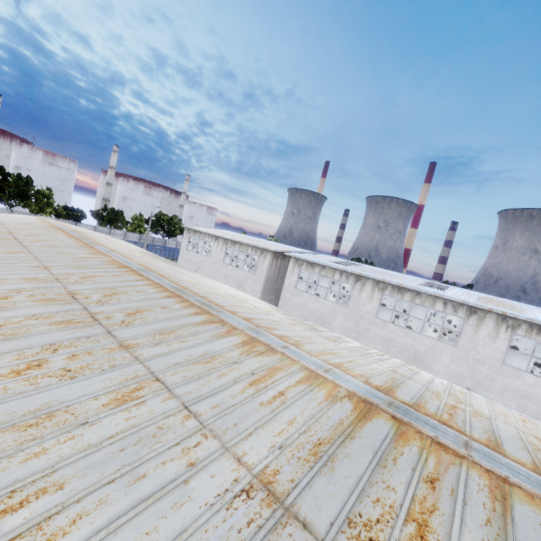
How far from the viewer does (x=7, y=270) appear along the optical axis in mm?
9859

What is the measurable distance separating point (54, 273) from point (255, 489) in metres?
11.0

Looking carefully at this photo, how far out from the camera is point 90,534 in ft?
9.13

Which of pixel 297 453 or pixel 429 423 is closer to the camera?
pixel 297 453

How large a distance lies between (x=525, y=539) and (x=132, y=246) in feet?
90.7

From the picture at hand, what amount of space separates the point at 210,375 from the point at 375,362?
6.55 m

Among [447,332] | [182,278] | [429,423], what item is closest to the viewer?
[429,423]

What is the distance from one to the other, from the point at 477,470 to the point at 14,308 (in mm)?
10834

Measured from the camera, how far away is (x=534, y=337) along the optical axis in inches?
633

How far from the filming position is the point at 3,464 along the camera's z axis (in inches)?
130

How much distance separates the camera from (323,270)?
2489cm

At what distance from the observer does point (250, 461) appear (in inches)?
155

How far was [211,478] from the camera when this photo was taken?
359 cm

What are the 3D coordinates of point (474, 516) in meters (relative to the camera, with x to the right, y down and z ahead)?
(2.80, 3.38, 3.71)

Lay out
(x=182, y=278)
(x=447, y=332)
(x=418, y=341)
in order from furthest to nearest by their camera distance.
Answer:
1. (x=447, y=332)
2. (x=418, y=341)
3. (x=182, y=278)

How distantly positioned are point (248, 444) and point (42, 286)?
8.91 metres

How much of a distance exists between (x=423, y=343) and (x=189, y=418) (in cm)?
1969

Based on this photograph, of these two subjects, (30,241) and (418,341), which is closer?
(30,241)

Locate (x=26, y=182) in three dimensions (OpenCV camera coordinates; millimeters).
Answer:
(-40937, -14828, 45406)

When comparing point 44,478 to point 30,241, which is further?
point 30,241

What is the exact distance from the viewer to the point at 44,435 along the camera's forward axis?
3766 mm

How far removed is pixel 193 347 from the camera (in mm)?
6793

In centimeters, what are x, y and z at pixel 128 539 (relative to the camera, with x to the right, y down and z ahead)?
(-147, 278, 280)
